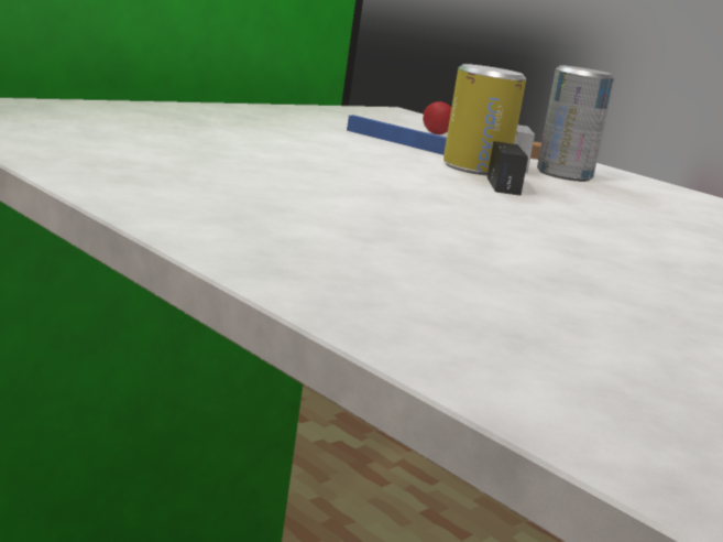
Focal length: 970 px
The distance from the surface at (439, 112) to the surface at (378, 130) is 4.6 inches.
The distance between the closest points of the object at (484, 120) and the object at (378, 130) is 0.9 inches.
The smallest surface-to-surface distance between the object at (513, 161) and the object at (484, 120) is 0.4 inches.
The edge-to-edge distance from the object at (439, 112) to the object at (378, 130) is 3.9 inches.
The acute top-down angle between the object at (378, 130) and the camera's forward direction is 59°.
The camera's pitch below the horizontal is 17°.
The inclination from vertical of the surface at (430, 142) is 1°.
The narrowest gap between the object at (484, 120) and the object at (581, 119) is 1.9 inches.
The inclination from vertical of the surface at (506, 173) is 0°.
